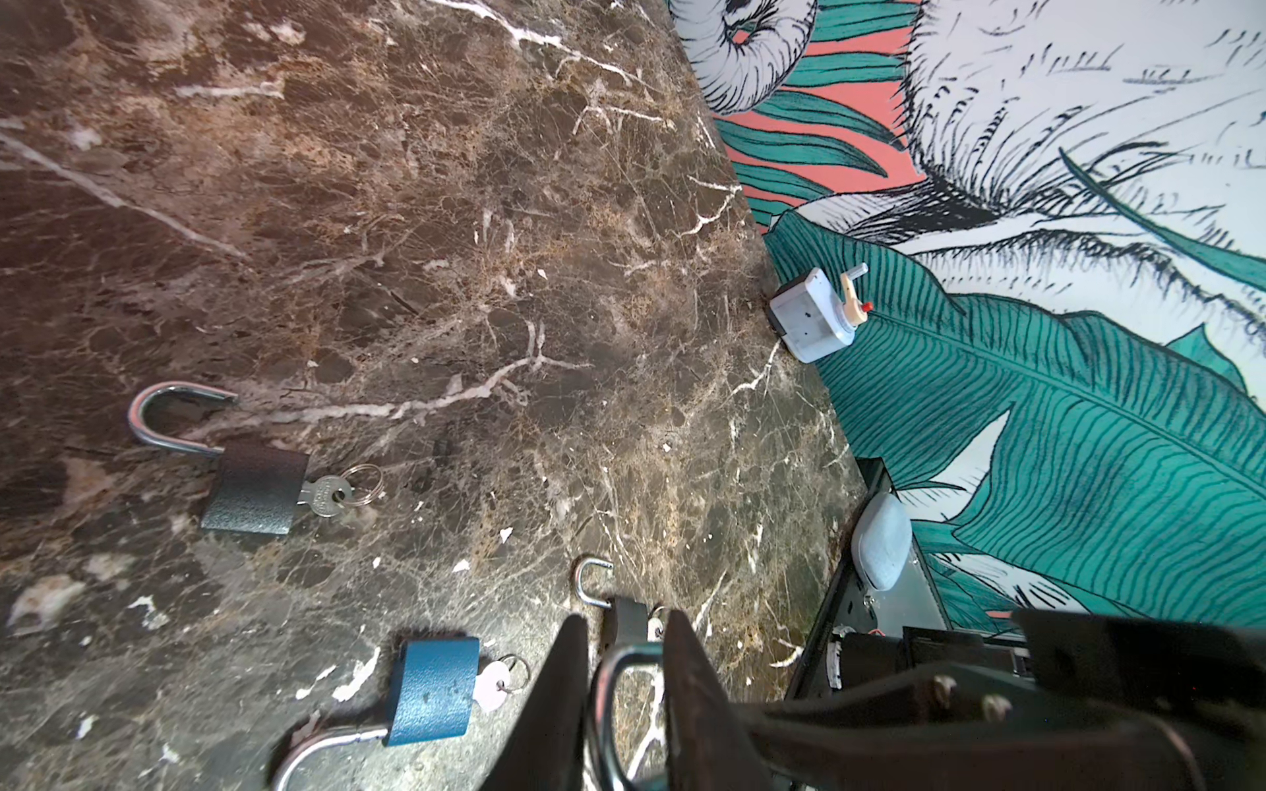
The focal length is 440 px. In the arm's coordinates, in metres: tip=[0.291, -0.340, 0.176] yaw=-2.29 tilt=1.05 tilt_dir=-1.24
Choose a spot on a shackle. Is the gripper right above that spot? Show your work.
Shackle: at (597, 691)
Spot straight below the gripper: (616, 638)
Gap right in the picture ≈ -0.008 m
Gap up in the picture ≈ -0.007 m
Picture right, in the arm's axes = (cos(yaw), sin(yaw)) = (cos(-2.29), sin(-2.29)) = (-0.659, -0.752)
Picture up, in the arm's axes = (-sin(yaw), cos(yaw)) = (0.752, -0.659)
Move = gap right × picture right + gap up × picture up = -0.008 × (-0.659, -0.752) + (-0.007) × (0.752, -0.659) = (0.000, 0.011) m
Target = tip + move = (0.291, -0.340) + (0.000, 0.011) = (0.291, -0.329) m
Distance to move = √(0.000² + 0.011²) = 0.011 m
Lined up (within 0.02 m)? 0.011 < 0.02, so yes
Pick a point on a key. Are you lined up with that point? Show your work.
Key: at (327, 496)
Spot straight below the gripper: (616, 638)
Gap right in the picture ≈ -0.034 m
Gap up in the picture ≈ 0.042 m
Picture right, in the arm's axes = (cos(yaw), sin(yaw)) = (cos(-2.29), sin(-2.29)) = (-0.659, -0.752)
Picture up, in the arm's axes = (-sin(yaw), cos(yaw)) = (0.752, -0.659)
Move = gap right × picture right + gap up × picture up = -0.034 × (-0.659, -0.752) + 0.042 × (0.752, -0.659) = (0.054, -0.002) m
Target = tip + move = (0.291, -0.340) + (0.054, -0.002) = (0.345, -0.342) m
Distance to move = √(0.054² + (-0.002)²) = 0.054 m
Lined up (within 0.02 m)? 0.054 ≥ 0.02, so no
